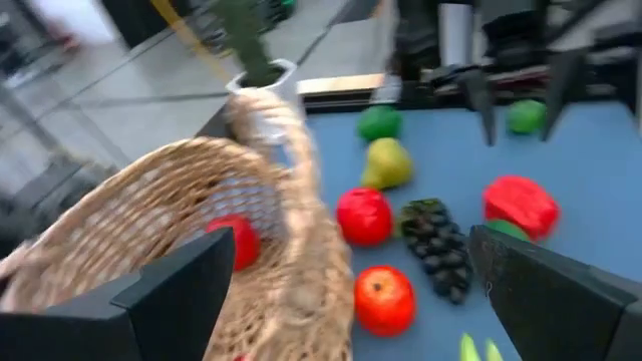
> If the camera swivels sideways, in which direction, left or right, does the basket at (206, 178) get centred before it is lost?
Left.
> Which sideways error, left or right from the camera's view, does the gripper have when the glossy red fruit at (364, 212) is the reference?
Left.
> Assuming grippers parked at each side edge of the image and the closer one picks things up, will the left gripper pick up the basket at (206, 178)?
Yes.
